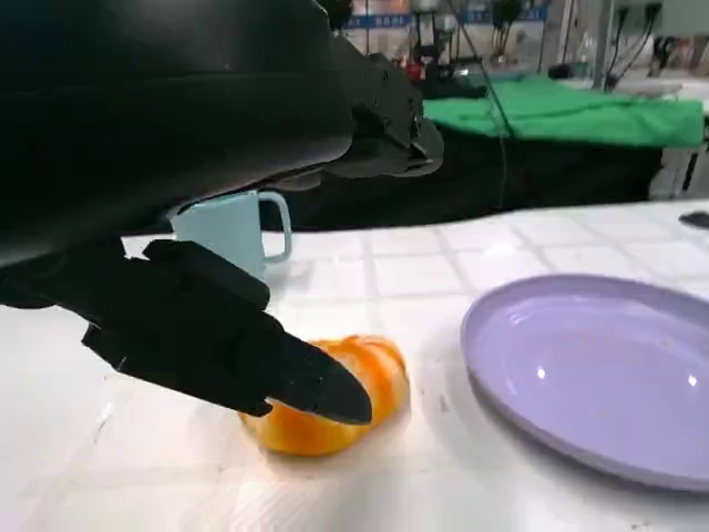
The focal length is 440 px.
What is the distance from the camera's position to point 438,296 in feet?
1.292

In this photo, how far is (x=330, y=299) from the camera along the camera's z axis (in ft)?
1.312

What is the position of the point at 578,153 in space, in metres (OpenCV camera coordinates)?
(0.366, -0.192, 0.726)

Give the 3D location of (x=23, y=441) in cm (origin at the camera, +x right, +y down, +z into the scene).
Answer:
(-20.4, 10.6, 26.2)

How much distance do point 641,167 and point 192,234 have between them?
72.5cm

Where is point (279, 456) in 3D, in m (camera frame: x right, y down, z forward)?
(-0.045, 0.106, 0.243)

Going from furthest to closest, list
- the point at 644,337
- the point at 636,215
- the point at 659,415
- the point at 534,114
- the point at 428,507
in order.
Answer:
1. the point at 534,114
2. the point at 636,215
3. the point at 644,337
4. the point at 659,415
5. the point at 428,507

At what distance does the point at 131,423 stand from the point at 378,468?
0.158m

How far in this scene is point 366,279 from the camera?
43.1cm

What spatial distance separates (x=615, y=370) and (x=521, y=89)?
0.959m

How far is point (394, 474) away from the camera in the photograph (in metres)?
0.228

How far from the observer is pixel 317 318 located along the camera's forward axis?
1.217 ft

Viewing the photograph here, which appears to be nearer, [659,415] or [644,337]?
[659,415]

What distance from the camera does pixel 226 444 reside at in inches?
9.90

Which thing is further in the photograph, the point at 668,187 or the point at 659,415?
the point at 668,187

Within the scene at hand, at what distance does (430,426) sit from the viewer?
25.7 cm

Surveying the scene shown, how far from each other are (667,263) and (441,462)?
0.342m

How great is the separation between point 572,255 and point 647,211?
0.193 metres

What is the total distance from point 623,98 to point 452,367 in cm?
73.7

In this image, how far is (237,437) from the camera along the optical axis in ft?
0.841

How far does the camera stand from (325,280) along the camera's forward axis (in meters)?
0.433

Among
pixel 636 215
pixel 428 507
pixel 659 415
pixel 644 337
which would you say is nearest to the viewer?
pixel 428 507

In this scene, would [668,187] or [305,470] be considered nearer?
[305,470]
